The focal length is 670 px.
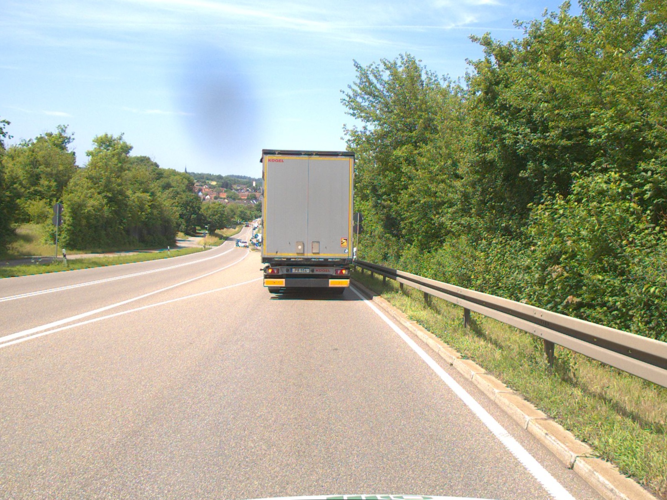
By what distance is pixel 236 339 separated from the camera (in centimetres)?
1070

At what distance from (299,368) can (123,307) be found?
852 cm

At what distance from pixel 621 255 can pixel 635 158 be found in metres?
2.23

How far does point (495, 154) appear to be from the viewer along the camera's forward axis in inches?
633

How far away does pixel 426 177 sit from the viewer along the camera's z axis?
86.4ft

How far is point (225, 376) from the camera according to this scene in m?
7.91

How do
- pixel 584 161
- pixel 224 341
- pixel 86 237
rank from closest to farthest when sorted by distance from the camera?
pixel 224 341 < pixel 584 161 < pixel 86 237

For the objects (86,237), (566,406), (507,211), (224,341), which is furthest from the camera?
(86,237)

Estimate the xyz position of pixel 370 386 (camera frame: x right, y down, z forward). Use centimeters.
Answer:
(40, 141, 729)

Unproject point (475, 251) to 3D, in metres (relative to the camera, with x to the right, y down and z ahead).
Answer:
(4.57, 0.05, 21.58)

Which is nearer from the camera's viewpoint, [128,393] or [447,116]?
[128,393]

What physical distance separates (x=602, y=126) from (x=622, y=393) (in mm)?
5862

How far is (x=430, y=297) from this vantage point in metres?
15.4

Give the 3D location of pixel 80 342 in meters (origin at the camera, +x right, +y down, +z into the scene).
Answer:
(-3.81, 1.33, 10.20)

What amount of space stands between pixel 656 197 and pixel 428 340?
4.26 m

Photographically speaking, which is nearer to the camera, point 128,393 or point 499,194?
point 128,393

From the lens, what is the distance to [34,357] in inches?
350

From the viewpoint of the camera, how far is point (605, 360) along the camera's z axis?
5.76m

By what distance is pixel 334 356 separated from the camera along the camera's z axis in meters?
9.35

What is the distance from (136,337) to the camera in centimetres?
1079

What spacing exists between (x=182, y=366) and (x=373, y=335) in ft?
13.0

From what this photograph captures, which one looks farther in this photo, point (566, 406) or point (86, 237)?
point (86, 237)

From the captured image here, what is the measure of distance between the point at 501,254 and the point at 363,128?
56.9 ft
